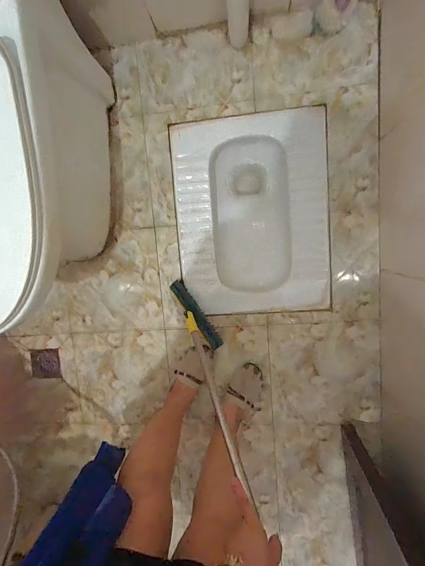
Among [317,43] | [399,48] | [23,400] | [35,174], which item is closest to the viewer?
[35,174]

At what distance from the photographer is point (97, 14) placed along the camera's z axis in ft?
2.446

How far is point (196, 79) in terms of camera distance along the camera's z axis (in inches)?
31.80

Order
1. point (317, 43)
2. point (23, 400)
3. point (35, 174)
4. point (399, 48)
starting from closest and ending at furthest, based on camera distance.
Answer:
1. point (35, 174)
2. point (399, 48)
3. point (317, 43)
4. point (23, 400)

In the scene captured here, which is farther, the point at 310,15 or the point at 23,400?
the point at 23,400

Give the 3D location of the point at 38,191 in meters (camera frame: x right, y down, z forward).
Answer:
(-0.280, -0.147, 0.491)

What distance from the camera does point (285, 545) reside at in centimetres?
92.2

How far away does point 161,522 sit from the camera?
0.498m

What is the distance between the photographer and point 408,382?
2.255 ft

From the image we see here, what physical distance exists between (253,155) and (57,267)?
67.2cm

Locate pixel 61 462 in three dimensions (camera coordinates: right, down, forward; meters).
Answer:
(-0.504, 0.599, 1.018)

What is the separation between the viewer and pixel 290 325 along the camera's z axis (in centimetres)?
86.1

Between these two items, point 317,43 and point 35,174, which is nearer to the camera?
point 35,174

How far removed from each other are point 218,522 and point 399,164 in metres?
0.808

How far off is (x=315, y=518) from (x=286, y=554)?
145 mm

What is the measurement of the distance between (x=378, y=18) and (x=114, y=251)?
881mm

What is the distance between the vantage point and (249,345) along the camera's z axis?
2.854 feet

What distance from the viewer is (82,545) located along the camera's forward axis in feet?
1.469

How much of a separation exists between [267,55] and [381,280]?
649 millimetres

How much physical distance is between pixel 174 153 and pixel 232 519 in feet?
2.697

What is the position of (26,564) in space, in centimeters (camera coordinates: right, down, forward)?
(-24.9, 37.7, 40.9)

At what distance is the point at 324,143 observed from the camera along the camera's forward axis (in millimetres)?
787

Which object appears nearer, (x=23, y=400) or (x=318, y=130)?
(x=318, y=130)
